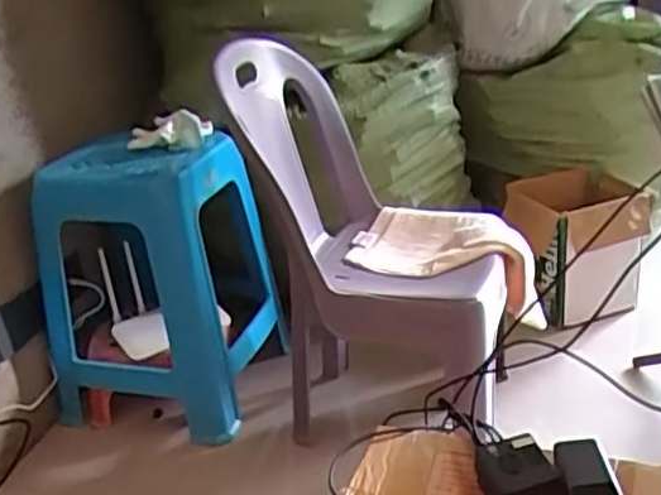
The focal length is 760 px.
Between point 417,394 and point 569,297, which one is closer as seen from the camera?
point 417,394

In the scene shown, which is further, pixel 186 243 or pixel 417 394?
pixel 417 394

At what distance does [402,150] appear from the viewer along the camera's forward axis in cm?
152.6

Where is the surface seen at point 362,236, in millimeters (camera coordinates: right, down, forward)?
(54, -19, 1309)

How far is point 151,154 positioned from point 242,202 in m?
0.176

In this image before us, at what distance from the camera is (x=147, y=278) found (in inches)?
51.55

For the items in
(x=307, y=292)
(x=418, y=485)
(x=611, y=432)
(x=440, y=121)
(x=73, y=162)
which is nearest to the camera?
(x=418, y=485)

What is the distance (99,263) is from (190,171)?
0.257 meters

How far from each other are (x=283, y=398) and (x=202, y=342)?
0.787 feet

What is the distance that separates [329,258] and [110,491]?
529 mm

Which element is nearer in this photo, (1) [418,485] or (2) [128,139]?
(1) [418,485]

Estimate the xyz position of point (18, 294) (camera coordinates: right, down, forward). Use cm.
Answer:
(-52.5, 8.0, 129.3)

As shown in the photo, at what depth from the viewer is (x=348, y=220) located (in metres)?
1.473

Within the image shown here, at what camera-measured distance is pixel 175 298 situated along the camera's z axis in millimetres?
1247

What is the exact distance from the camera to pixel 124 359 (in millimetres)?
1322

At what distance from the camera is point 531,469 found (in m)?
0.861

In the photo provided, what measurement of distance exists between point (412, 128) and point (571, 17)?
98.6 cm

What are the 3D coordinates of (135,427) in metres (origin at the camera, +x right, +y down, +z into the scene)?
(-0.351, 0.325, 1.381)

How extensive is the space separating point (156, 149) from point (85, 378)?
1.399ft

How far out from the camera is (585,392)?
1382 millimetres

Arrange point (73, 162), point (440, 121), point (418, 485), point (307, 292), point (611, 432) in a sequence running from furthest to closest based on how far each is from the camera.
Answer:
point (440, 121)
point (611, 432)
point (73, 162)
point (307, 292)
point (418, 485)

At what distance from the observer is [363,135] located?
146.4 cm

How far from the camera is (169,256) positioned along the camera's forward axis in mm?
1227
